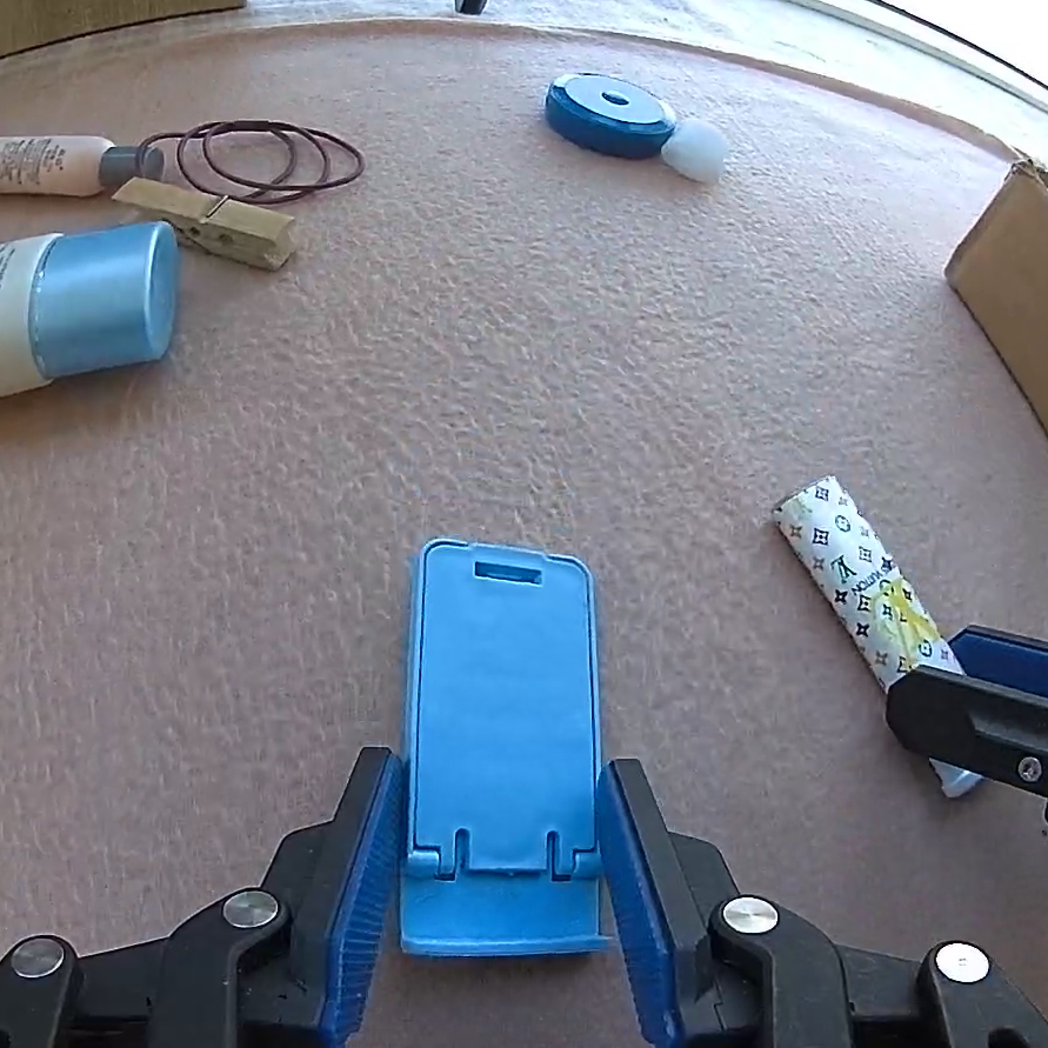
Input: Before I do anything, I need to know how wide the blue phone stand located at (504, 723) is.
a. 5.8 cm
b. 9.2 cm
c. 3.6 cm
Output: c
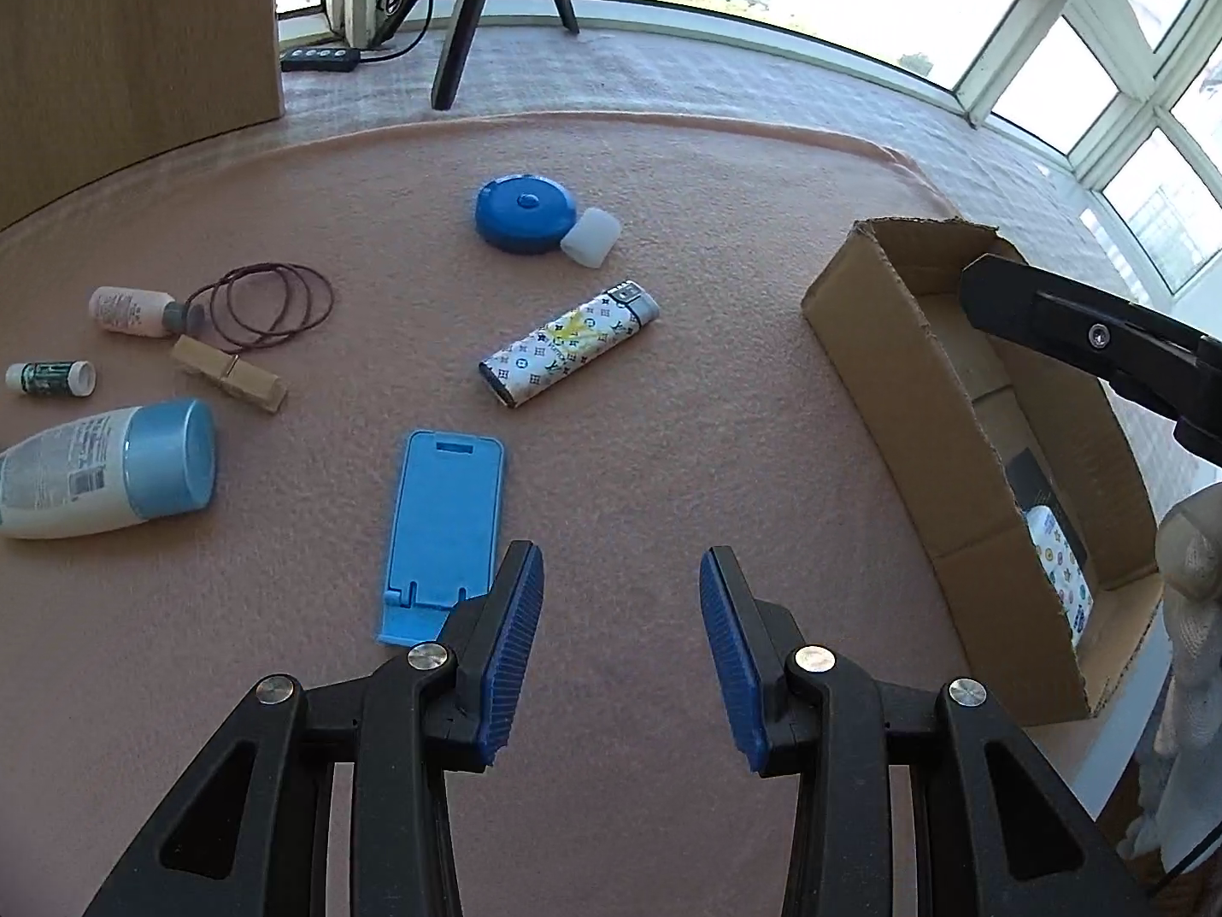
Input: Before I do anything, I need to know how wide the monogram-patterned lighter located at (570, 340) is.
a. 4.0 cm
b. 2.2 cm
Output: b
